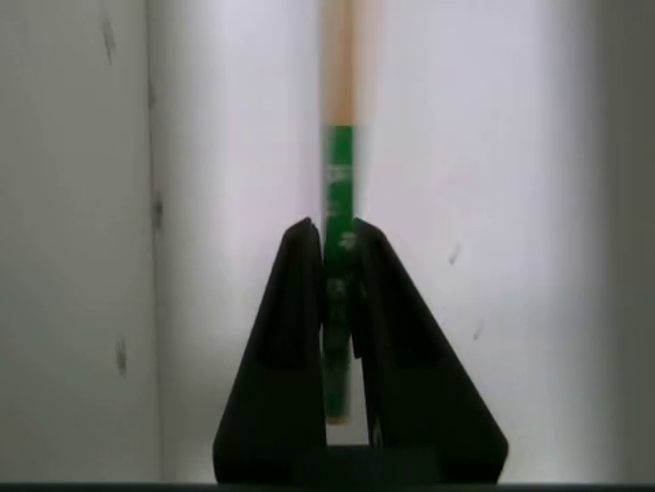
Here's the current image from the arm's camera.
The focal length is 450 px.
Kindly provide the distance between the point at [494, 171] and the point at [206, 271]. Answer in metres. 0.145
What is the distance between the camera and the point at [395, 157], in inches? 8.4
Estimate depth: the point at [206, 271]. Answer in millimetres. 198
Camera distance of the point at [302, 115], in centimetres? 20.5
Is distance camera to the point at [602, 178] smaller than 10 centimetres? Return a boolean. False
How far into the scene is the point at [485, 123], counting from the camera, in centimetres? 22.0
